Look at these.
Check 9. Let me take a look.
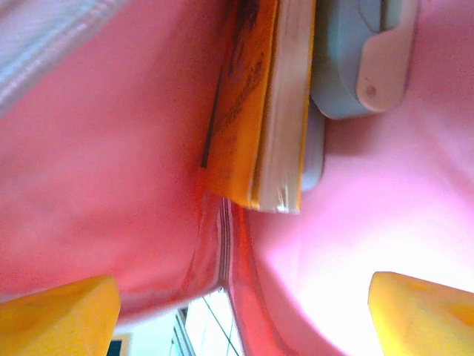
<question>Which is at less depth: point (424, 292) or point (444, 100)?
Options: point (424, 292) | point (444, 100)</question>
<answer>point (424, 292)</answer>
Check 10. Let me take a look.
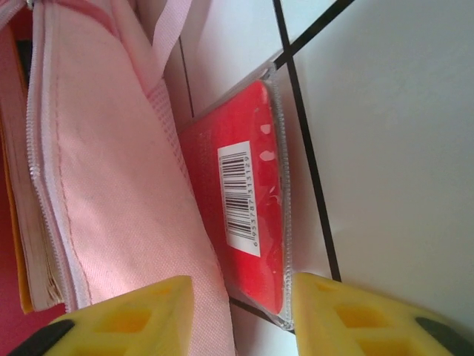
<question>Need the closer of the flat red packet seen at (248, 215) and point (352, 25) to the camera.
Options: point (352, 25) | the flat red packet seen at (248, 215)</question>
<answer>point (352, 25)</answer>
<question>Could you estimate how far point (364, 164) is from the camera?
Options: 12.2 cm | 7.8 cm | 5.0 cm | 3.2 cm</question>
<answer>7.8 cm</answer>
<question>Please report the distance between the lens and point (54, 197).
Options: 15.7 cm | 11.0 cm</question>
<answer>11.0 cm</answer>
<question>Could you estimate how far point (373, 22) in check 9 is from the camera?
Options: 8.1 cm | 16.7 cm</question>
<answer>16.7 cm</answer>
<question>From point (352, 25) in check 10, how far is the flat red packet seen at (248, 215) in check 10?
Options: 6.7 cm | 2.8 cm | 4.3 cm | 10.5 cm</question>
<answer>6.7 cm</answer>
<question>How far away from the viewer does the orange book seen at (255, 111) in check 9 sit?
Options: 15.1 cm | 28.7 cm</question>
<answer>15.1 cm</answer>
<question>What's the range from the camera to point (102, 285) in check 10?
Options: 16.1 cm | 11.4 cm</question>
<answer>11.4 cm</answer>
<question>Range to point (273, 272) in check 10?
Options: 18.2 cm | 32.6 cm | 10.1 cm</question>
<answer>10.1 cm</answer>
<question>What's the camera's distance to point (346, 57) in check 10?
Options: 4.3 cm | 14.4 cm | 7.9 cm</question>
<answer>7.9 cm</answer>
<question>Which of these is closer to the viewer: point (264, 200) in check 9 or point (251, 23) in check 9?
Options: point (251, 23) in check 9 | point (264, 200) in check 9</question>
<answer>point (264, 200) in check 9</answer>
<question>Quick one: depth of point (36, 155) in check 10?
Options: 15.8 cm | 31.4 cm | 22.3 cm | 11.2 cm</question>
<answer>11.2 cm</answer>
